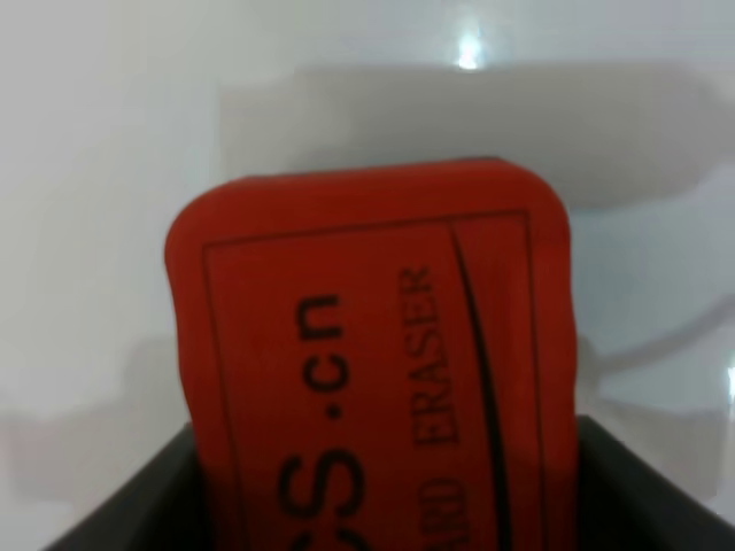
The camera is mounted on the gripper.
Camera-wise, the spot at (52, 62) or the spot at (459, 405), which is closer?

The spot at (459, 405)

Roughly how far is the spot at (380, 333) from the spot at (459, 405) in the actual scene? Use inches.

0.5 in

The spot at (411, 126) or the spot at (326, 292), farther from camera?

The spot at (411, 126)

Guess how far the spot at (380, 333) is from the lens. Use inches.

3.4 in

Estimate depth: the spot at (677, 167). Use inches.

5.7 in

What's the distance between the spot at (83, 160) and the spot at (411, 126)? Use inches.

2.9 in

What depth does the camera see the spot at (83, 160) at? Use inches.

6.1 in

